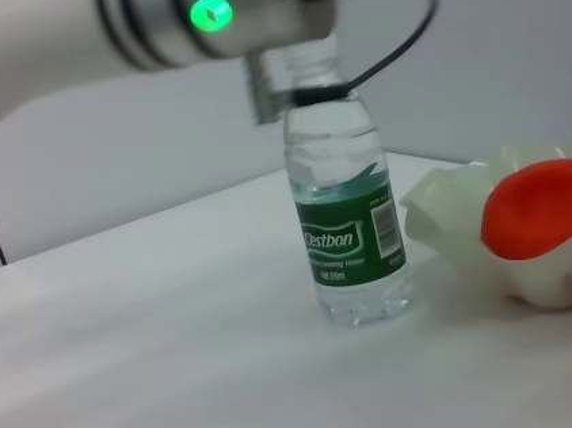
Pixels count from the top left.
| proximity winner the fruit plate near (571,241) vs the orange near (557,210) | fruit plate |
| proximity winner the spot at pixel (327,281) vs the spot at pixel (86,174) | spot at pixel (327,281) |
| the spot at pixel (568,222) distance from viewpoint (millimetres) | 449 |
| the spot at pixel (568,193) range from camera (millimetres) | 464 |
